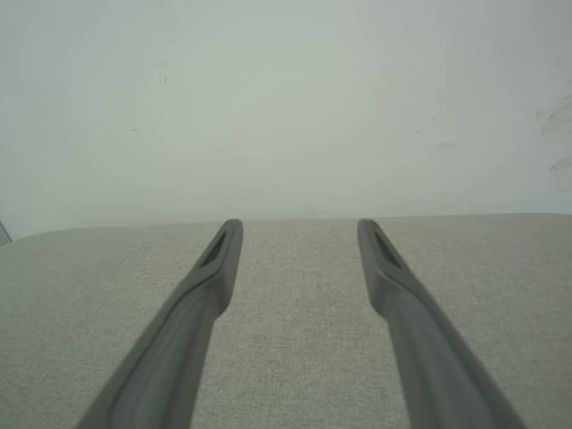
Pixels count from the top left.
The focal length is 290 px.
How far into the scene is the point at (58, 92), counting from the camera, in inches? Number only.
25
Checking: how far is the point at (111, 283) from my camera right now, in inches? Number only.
15
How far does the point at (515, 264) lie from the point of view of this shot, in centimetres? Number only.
30
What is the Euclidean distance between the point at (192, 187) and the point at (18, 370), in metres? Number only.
0.47
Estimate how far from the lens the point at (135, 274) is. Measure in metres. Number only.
0.39
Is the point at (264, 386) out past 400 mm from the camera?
no
